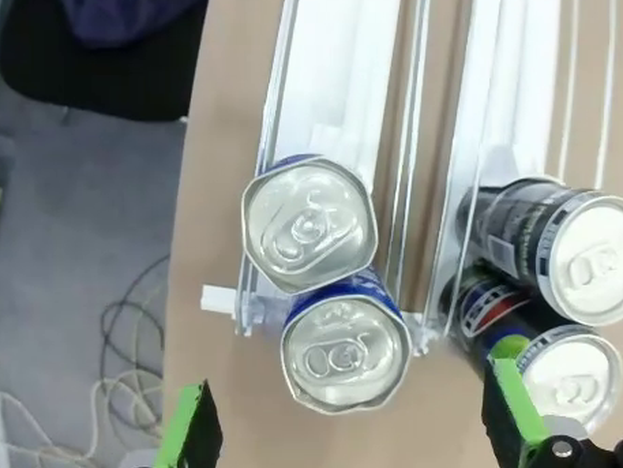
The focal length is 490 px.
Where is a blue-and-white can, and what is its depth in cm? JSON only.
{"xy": [345, 343], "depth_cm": 18.6}
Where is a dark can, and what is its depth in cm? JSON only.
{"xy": [581, 246], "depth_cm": 18.2}
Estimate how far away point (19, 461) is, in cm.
133.0
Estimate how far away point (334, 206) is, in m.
0.179
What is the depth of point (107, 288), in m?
1.268
